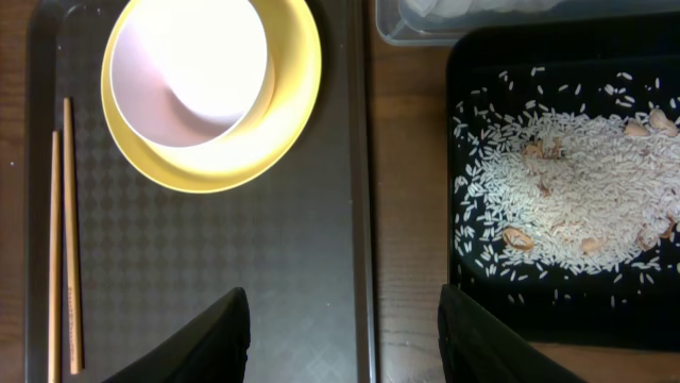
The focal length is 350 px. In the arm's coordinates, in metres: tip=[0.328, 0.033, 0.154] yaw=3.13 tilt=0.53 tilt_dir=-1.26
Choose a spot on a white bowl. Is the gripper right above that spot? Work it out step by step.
White bowl: pixel (192, 67)
Going straight down, the gripper lands at: (378, 254)
Error right in the picture ~ -0.151 m
Error up in the picture ~ 0.149 m
Picture right, in the arm's axes = (cos(yaw), sin(yaw)) = (cos(3.13), sin(3.13)) = (-1.000, 0.012)
Picture up, in the arm's axes = (-sin(yaw), cos(yaw)) = (-0.012, -1.000)
Move = error right * picture right + error up * picture up = -0.151 * (-1.000, 0.012) + 0.149 * (-0.012, -1.000) = (0.149, -0.151) m
Goal = tip + move = (0.328, 0.033) + (0.149, -0.151) = (0.477, -0.118) m
Length of the move = sqrt(0.149**2 + (-0.151)**2) = 0.212 m
Lined up (within 0.02 m)? 0.212 >= 0.02, so no
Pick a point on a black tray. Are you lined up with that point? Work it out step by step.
Black tray: pixel (270, 237)
Going straight down, the gripper lands at: (378, 254)
Error right in the picture ~ -0.083 m
Error up in the picture ~ 0.011 m
Picture right, in the arm's axes = (cos(yaw), sin(yaw)) = (cos(3.13), sin(3.13)) = (-1.000, 0.012)
Picture up, in the arm's axes = (-sin(yaw), cos(yaw)) = (-0.012, -1.000)
Move = error right * picture right + error up * picture up = -0.083 * (-1.000, 0.012) + 0.011 * (-0.012, -1.000) = (0.083, -0.012) m
Goal = tip + move = (0.328, 0.033) + (0.083, -0.012) = (0.411, 0.021) m
Length of the move = sqrt(0.083**2 + (-0.012)**2) = 0.084 m
Lined up (within 0.02 m)? 0.084 >= 0.02, so no
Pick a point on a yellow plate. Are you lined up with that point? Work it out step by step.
Yellow plate: pixel (253, 148)
Going straight down, the gripper lands at: (378, 254)
Error right in the picture ~ -0.097 m
Error up in the picture ~ 0.081 m
Picture right, in the arm's axes = (cos(yaw), sin(yaw)) = (cos(3.13), sin(3.13)) = (-1.000, 0.012)
Picture up, in the arm's axes = (-sin(yaw), cos(yaw)) = (-0.012, -1.000)
Move = error right * picture right + error up * picture up = -0.097 * (-1.000, 0.012) + 0.081 * (-0.012, -1.000) = (0.096, -0.082) m
Goal = tip + move = (0.328, 0.033) + (0.096, -0.082) = (0.424, -0.049) m
Length of the move = sqrt(0.096**2 + (-0.082)**2) = 0.126 m
Lined up (within 0.02 m)? 0.126 >= 0.02, so no
